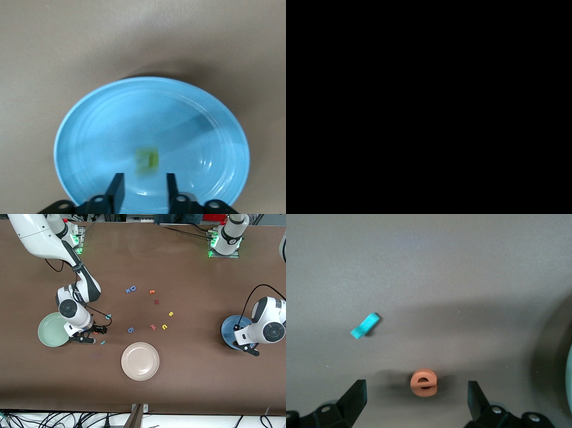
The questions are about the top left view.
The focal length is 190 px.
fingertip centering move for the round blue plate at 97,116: Left: 1.9in, then up: 2.2in.
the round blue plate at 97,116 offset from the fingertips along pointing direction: 1.2in.
